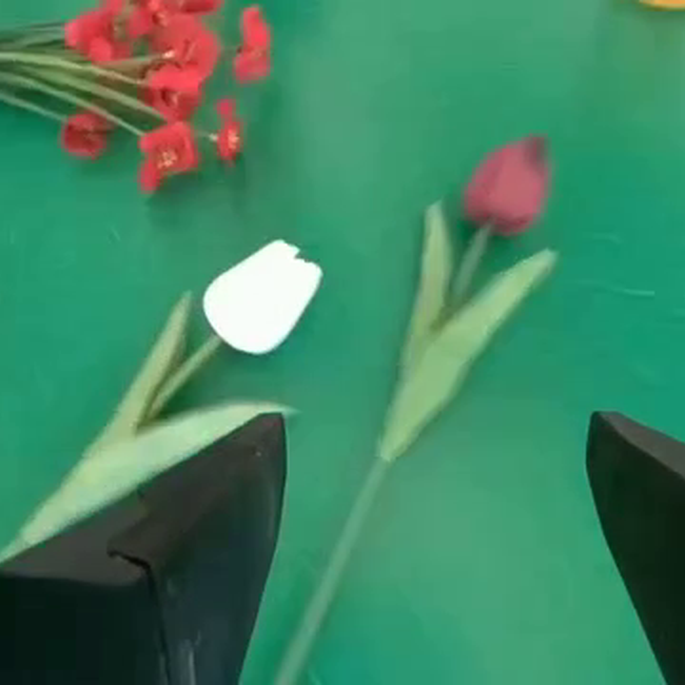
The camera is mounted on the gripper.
Which side of the gripper, right or left, faces toward the dark bud in the camera image? -> right
Which side of the photo is the dark bud on, right or left? -> right
